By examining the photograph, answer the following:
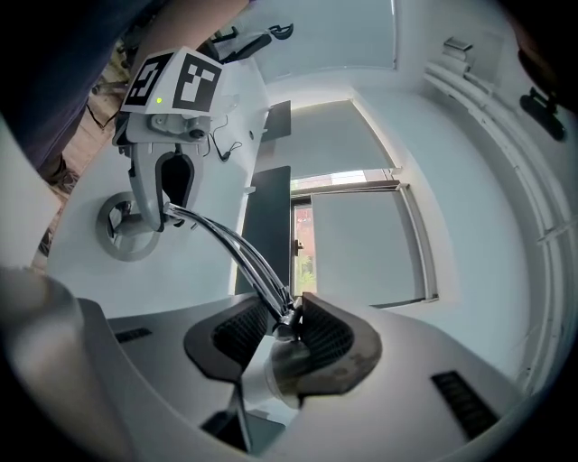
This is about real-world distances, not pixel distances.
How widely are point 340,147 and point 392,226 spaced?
726 millimetres

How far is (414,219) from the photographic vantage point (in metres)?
0.65

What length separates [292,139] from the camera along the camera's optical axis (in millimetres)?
1155

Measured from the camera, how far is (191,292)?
1.182 ft

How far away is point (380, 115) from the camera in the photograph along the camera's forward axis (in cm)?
82.4

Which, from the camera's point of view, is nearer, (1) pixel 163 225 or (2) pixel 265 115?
(1) pixel 163 225

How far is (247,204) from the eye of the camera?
0.70 m

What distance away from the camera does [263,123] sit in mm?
1000

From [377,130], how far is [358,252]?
3.661ft

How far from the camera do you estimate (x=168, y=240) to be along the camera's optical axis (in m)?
0.31

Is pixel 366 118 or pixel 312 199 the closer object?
pixel 312 199

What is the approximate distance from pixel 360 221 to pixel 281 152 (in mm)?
869

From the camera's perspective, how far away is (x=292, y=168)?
101.3 centimetres

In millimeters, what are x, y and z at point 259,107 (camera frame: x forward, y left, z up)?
(940, 244, 1038)

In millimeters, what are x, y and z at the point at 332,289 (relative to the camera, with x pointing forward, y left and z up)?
(693, -246, -336)

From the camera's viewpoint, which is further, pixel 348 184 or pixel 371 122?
pixel 371 122

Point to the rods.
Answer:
[236, 254]

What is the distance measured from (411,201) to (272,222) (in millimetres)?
878
